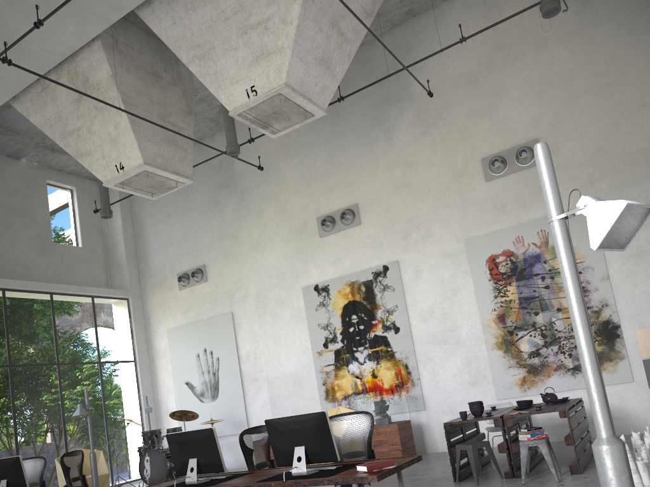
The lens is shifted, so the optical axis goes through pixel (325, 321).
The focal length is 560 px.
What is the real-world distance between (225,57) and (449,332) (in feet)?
20.1

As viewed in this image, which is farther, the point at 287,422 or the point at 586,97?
the point at 586,97

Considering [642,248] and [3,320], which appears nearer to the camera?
[642,248]

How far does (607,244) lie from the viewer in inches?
540

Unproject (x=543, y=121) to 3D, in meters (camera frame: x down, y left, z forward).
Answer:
(-3.54, -3.86, 9.87)

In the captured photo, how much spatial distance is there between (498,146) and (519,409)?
5.18 metres

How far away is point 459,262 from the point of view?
10.6 metres

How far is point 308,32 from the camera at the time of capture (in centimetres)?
806

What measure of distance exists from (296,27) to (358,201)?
436 centimetres

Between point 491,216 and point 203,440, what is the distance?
7026 mm

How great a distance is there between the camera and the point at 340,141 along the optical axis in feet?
39.4

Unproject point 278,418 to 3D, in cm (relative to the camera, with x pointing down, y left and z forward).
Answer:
(93, 44, 529)

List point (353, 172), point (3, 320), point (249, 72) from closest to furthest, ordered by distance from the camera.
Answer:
point (249, 72) < point (353, 172) < point (3, 320)

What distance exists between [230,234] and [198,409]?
4594 millimetres

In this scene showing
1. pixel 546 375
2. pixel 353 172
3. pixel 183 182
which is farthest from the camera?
pixel 353 172

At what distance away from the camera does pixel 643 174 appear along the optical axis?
29.7 feet

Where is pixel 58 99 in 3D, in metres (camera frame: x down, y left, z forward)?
(-4.01, 4.81, 10.08)

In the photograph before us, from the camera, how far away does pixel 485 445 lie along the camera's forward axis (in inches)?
282

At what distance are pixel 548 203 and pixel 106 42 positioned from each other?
9746 millimetres

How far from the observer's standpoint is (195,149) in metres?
14.9

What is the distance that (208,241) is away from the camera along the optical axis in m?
14.5

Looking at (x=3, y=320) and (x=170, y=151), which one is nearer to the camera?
(x=170, y=151)

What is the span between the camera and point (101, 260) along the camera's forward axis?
51.6 ft
